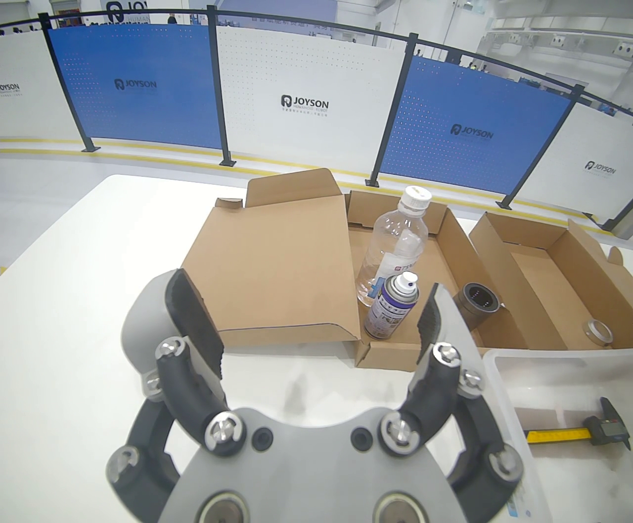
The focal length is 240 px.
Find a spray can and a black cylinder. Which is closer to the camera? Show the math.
Spray can: at (393, 307), depth ~ 27.5 cm
Black cylinder: at (477, 299), depth ~ 32.4 cm
Comparison: 27.5 < 32.4
Answer: spray can
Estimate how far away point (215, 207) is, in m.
0.487
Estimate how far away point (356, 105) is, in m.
1.914
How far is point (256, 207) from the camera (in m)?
0.478
